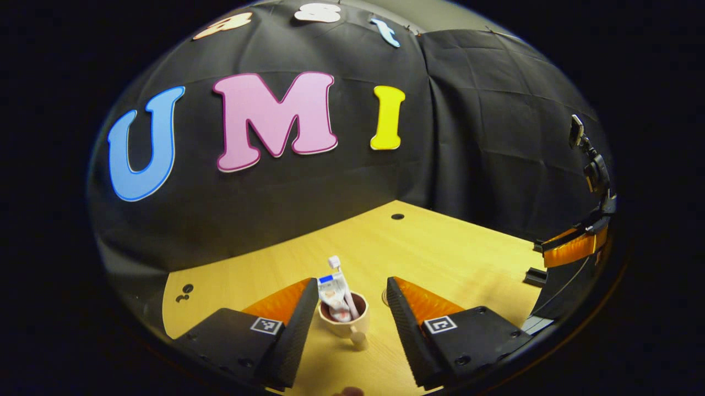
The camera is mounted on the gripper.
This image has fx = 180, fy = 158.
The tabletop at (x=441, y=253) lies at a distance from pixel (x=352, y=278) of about 10.1 inches.
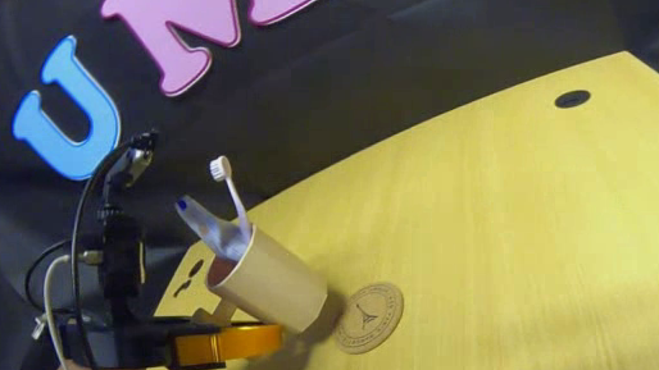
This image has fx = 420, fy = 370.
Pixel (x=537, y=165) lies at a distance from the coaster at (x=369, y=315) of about 10.5 inches.
